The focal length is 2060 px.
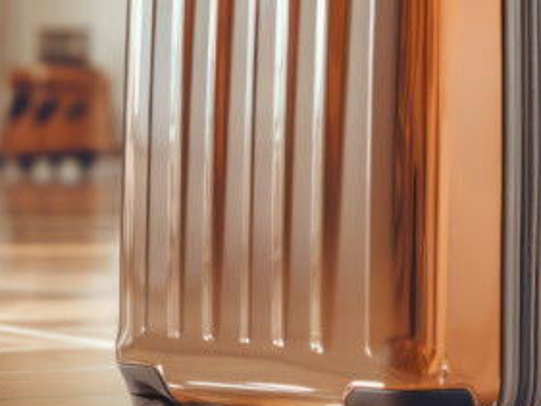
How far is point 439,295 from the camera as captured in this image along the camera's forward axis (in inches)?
78.8

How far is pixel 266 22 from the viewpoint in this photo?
2.15 m

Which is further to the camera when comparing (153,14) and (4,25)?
(4,25)

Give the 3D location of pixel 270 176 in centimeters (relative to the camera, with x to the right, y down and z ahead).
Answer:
(0, -3, 213)

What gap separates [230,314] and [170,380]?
11 centimetres

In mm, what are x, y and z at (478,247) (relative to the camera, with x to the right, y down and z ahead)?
(205, 44, 2032)

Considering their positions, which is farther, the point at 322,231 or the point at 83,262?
the point at 83,262

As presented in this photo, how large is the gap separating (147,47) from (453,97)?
420mm

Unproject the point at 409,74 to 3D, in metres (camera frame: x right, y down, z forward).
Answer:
(0.14, -0.13, 2.01)

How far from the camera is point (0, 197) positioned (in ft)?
39.5

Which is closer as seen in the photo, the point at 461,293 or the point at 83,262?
the point at 461,293

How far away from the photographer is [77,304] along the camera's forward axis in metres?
4.27

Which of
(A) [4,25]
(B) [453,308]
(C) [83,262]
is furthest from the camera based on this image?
(A) [4,25]

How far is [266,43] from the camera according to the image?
2.14m

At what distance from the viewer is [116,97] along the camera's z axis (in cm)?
2419

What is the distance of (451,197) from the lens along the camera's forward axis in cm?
201

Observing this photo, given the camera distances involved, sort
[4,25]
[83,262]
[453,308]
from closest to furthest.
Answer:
1. [453,308]
2. [83,262]
3. [4,25]

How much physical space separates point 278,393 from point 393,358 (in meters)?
0.16

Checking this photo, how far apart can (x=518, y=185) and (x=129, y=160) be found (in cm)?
47

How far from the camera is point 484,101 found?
2.04 metres

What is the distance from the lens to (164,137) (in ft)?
7.38

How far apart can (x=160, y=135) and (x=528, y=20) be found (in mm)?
438

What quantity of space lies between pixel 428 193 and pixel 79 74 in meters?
18.0
